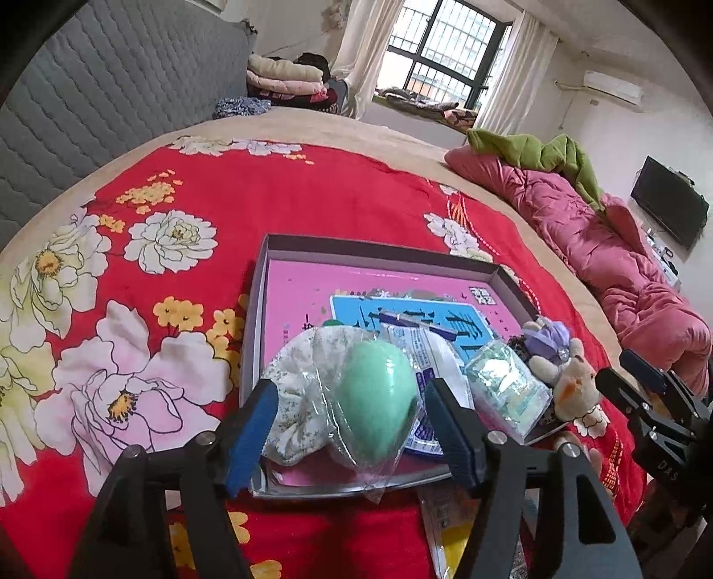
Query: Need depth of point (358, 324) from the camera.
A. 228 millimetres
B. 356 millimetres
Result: A
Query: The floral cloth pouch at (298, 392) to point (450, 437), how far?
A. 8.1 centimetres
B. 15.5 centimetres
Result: A
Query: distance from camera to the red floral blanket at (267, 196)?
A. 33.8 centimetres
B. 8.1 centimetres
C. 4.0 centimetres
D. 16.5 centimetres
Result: A
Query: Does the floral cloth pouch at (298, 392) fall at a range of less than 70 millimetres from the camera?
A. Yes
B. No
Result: B
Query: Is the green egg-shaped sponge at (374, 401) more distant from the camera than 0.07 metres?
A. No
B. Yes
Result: B
